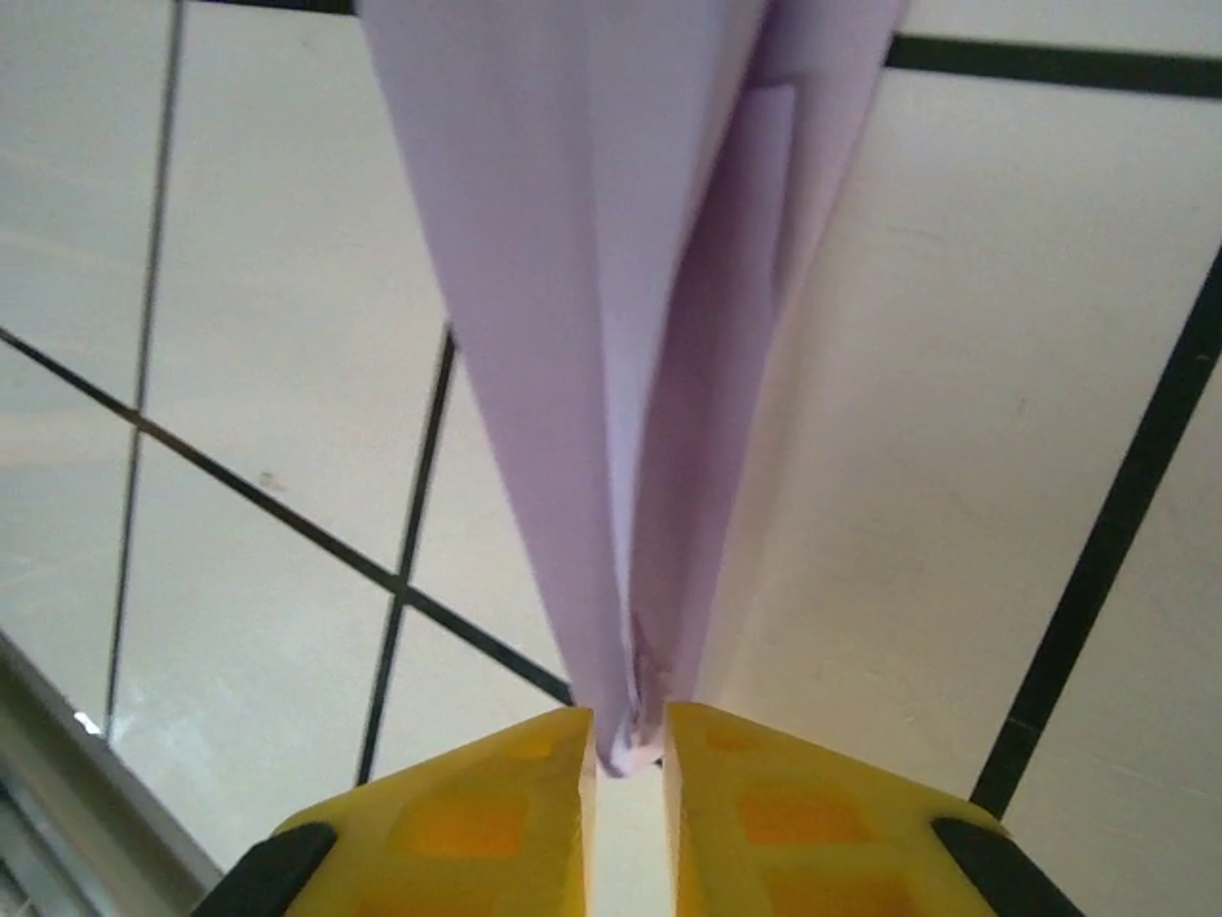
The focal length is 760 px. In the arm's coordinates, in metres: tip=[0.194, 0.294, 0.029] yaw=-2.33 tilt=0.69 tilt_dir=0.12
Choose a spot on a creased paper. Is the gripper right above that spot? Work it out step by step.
Creased paper: pixel (594, 287)
Spot straight below the gripper: (697, 698)
Gap right in the image ~ -0.015 m
Gap up in the image ~ 0.061 m
Image right, in the arm's axes = (cos(yaw), sin(yaw)) = (cos(-2.33), sin(-2.33)) = (-0.688, -0.725)
Image up, in the arm's axes = (-sin(yaw), cos(yaw)) = (0.725, -0.688)
Move = gap right * image right + gap up * image up = -0.015 * (-0.688, -0.725) + 0.061 * (0.725, -0.688) = (0.055, -0.031) m
Target = tip + move = (0.194, 0.294) + (0.055, -0.031) = (0.249, 0.263) m
Distance to move = sqrt(0.055**2 + (-0.031)**2) = 0.063 m
Lined up (within 0.02 m)? 0.063 >= 0.02, so no
